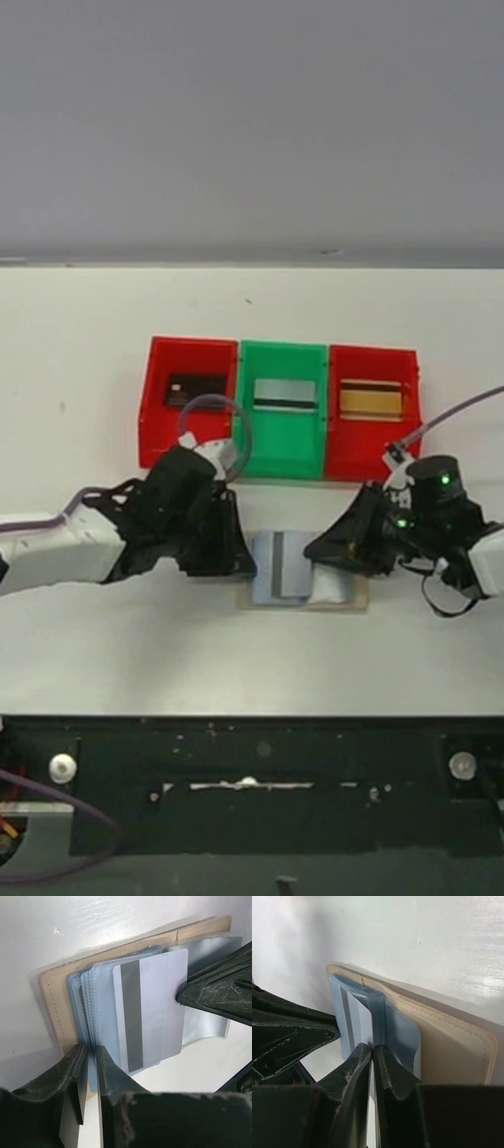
| the blue sleeves at (104, 985) lateral offset | Right 8mm. |
| hand lateral shift for the tan cover at (53, 1001) | Left 22mm. |
| TCP to the tan cover at (53, 1001) along tool axis | 13mm. |
| sideways move to the silver-grey credit card at (158, 1012) | Right 47mm. |
